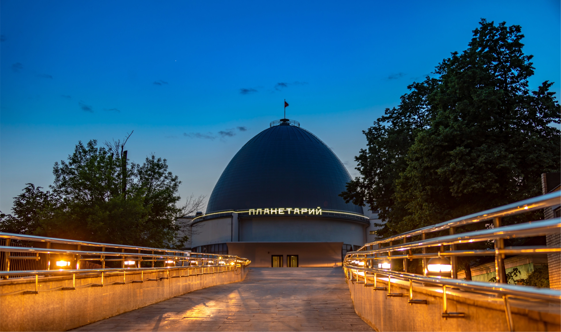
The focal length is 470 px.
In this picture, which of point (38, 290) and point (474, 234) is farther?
point (38, 290)

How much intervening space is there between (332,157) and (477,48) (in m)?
45.8

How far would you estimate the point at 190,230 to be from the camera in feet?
209

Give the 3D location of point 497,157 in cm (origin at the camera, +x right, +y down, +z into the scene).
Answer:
(936, -38, 2041)

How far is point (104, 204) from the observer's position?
27500 mm

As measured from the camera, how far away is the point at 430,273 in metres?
6.15

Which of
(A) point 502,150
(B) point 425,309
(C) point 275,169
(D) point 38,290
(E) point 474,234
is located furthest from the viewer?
(C) point 275,169

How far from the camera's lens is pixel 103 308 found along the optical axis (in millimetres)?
9586

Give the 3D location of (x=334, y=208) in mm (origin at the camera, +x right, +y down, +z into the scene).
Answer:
(6990, 5472, 61344)

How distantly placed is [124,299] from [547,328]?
30.9ft

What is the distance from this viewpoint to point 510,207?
3.57 metres

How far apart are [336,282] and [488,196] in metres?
8.34

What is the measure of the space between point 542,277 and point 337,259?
1667 inches

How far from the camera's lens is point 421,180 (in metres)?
22.7

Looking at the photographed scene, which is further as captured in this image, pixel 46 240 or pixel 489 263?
pixel 489 263

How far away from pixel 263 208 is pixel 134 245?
103ft

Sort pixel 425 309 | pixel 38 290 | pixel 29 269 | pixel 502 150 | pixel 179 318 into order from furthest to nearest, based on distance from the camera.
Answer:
1. pixel 502 150
2. pixel 29 269
3. pixel 179 318
4. pixel 38 290
5. pixel 425 309

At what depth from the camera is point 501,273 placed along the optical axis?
395 cm

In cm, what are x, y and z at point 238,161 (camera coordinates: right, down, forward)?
(-605, -60, 6750)

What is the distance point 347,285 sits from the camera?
20.0 m

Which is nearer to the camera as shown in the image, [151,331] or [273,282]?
[151,331]

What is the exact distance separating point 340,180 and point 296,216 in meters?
10.1

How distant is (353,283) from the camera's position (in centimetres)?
1319
